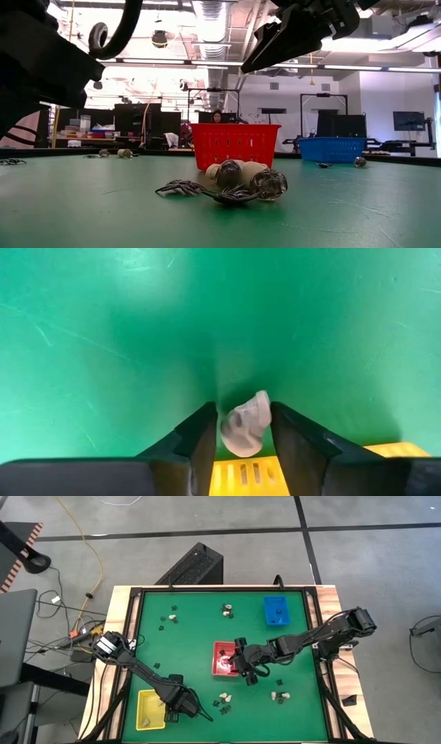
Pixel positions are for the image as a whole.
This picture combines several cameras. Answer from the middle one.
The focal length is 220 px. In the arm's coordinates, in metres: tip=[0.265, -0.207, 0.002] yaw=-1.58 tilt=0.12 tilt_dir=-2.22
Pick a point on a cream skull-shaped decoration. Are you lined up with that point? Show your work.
Cream skull-shaped decoration: at (245, 425)
Spot straight below the gripper: (242, 412)
Gap right in the image ≈ -0.001 m
Gap up in the image ≈ 0.002 m
Image right, in the arm's axes = (cos(yaw), sin(yaw)) = (cos(-1.58), sin(-1.58)) = (-0.009, -1.000)
Image up, in the arm's axes = (-sin(yaw), cos(yaw)) = (1.000, -0.009)
Move = gap right × image right + gap up × image up = -0.001 × (-0.009, -1.000) + 0.002 × (1.000, -0.009) = (0.002, 0.001) m
New position = tip + move = (0.265, -0.207) + (0.002, 0.001) = (0.267, -0.206) m
Distance to move = √(0.002² + 0.001²) = 0.002 m
Lined up (within 0.02 m)? 0.002 < 0.02, so yes
